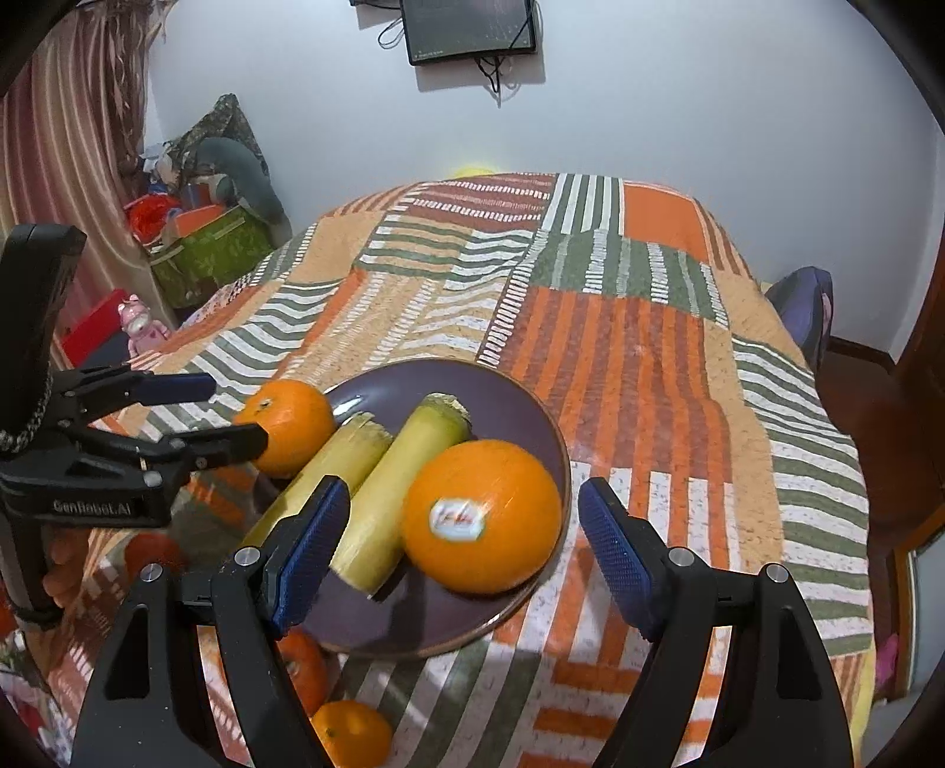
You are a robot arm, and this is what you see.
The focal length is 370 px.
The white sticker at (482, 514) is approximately 1.6cm in width.
